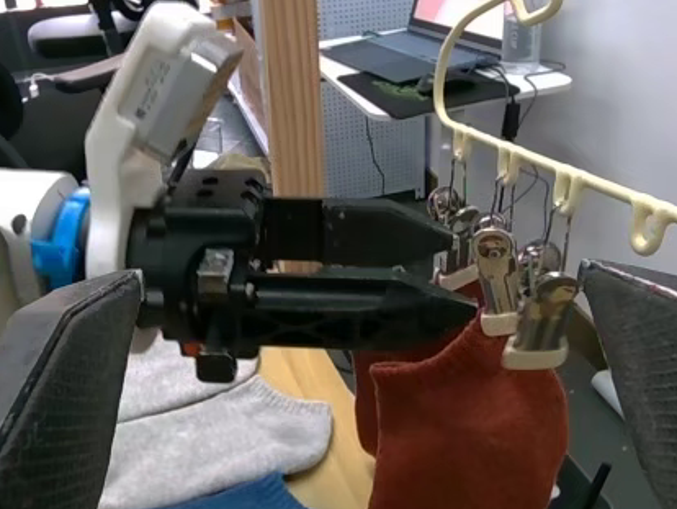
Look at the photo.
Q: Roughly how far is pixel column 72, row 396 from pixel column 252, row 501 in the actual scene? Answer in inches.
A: 13.5 in
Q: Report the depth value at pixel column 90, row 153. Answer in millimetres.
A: 200 mm
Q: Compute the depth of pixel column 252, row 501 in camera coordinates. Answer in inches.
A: 15.4 in
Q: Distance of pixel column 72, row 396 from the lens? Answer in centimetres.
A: 7.6 cm
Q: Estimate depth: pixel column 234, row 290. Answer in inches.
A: 7.7 in
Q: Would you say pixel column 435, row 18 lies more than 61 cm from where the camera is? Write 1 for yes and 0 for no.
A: 1
